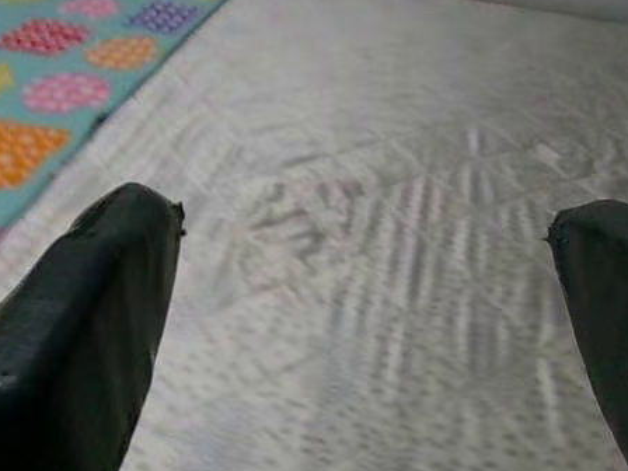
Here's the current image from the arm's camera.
<question>What's the spatial distance between the spot at pixel <184, 34> and the spot at pixel <187, 372>? [centimeters] Answer in a sentence.</question>
<answer>Measured in 3D, the distance from the spot at pixel <184, 34> to the spot at pixel <187, 372> is 72.5 centimetres.</answer>
<question>Give me the range from the camera to the spot at pixel <485, 318>. [centimeters] Answer in a sentence.</question>
<answer>From the lens, the spot at pixel <485, 318> is about 60.1 centimetres away.</answer>
<question>If you stretched a string from the spot at pixel <588, 168> straight to the spot at pixel <397, 70>, how long would it be? [centimeters] Answer in a sentence.</question>
<answer>The distance separating the spot at pixel <588, 168> and the spot at pixel <397, 70> is roughly 36.6 centimetres.</answer>
<question>How much distance separates the camera from the spot at pixel <184, 34>? [centimeters] Answer in a sentence.</question>
<answer>Looking through the camera, the spot at pixel <184, 34> is about 104.6 centimetres away.</answer>
<question>What is the depth value of the spot at pixel <588, 168>? [centimeters] Answer in a sentence.</question>
<answer>Along the camera's viewing axis, the spot at pixel <588, 168> is 82.1 centimetres out.</answer>
<question>In this image, is the spot at pixel <386, 435> over 20 centimetres away from the camera? Write 1 for yes and 0 for no.</question>
<answer>1</answer>
